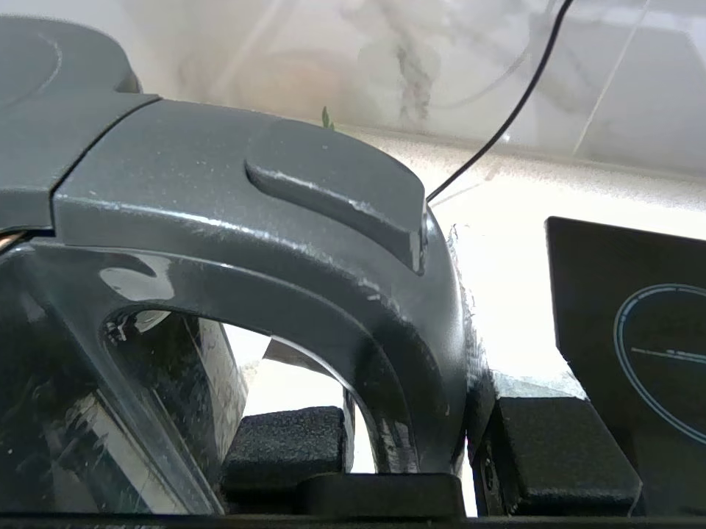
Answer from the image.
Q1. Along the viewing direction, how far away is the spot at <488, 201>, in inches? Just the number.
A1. 24.1

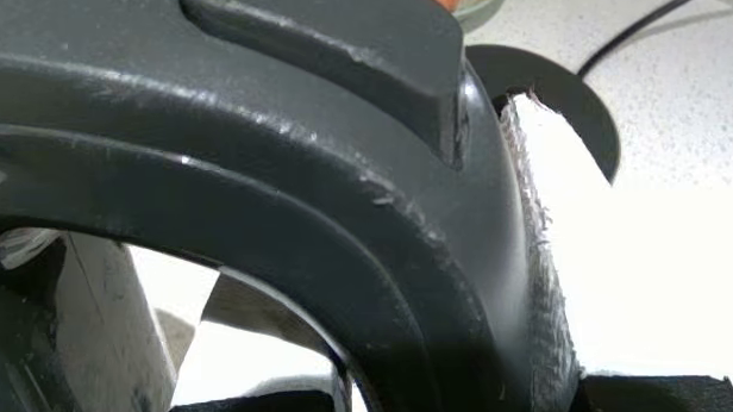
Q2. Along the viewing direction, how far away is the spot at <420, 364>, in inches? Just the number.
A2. 3.1

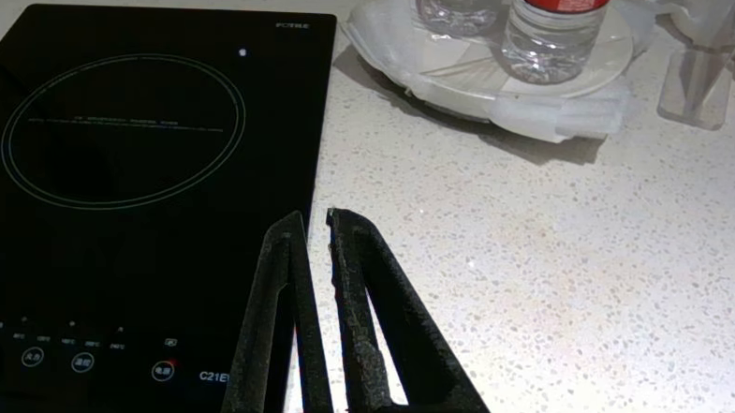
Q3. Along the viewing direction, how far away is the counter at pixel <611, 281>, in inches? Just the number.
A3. 15.5

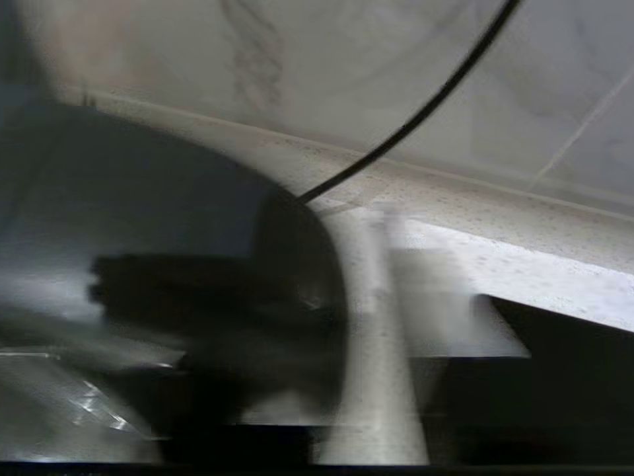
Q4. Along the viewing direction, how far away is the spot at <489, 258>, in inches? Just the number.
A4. 13.4

